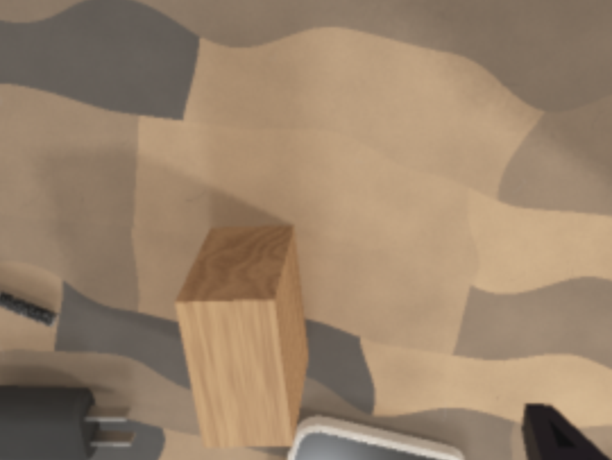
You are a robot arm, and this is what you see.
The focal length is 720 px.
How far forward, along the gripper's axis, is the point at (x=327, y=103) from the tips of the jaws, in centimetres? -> 11.9 cm
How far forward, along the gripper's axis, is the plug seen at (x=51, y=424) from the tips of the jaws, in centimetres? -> 10.2 cm
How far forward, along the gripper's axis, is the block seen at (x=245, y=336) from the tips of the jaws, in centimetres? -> 7.3 cm
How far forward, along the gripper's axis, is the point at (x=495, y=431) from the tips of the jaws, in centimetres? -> 11.9 cm
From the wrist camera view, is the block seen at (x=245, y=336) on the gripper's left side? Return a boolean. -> true
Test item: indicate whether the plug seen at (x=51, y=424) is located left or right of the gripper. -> left
